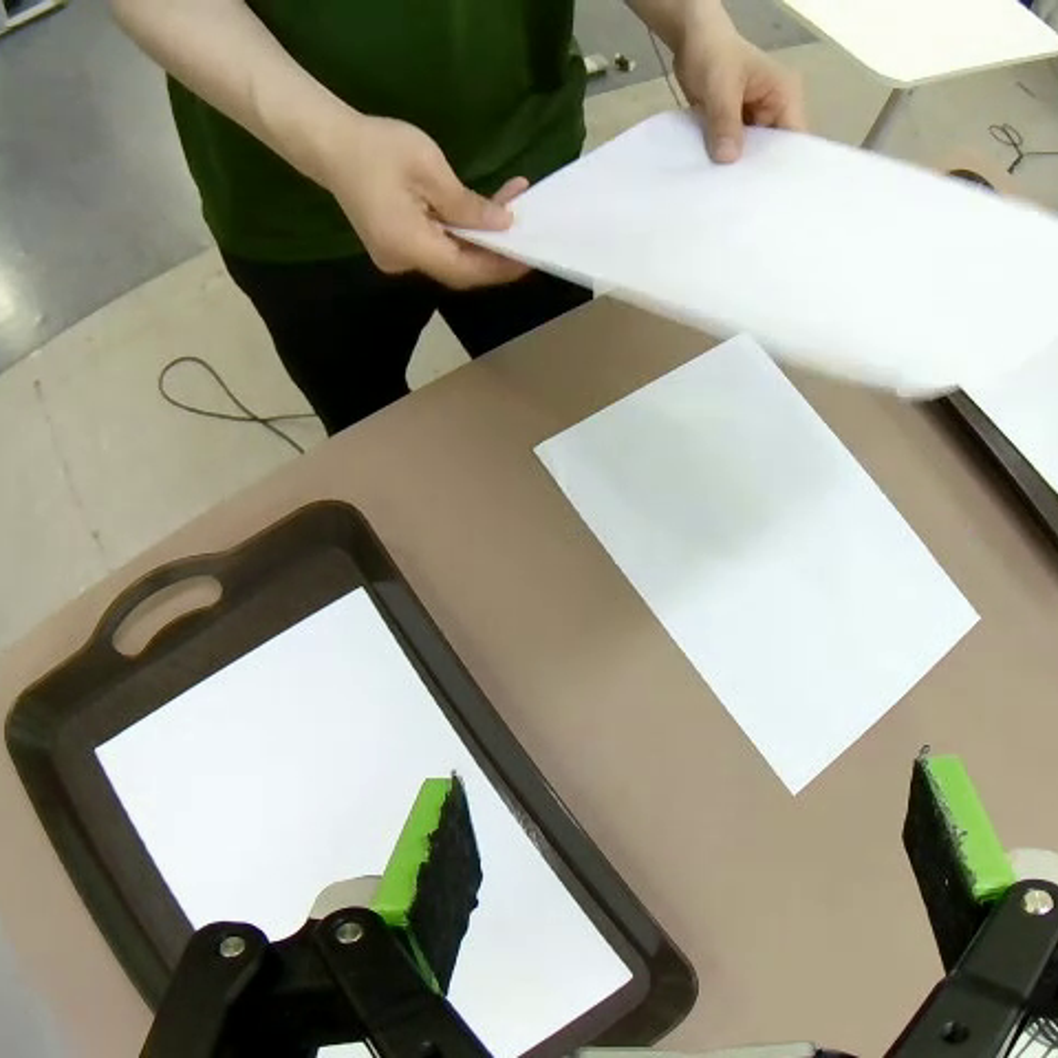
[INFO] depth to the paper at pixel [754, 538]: 56.5 cm
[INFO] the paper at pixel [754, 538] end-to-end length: 29.5 cm
